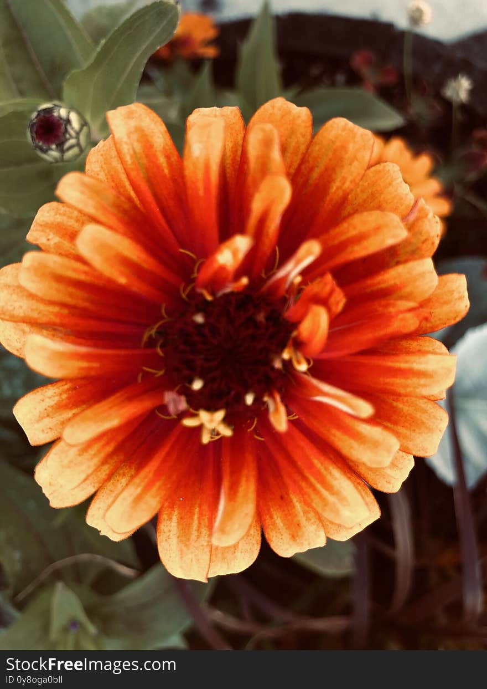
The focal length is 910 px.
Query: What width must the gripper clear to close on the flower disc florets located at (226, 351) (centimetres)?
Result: 2
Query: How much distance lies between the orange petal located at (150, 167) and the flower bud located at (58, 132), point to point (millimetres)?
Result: 25
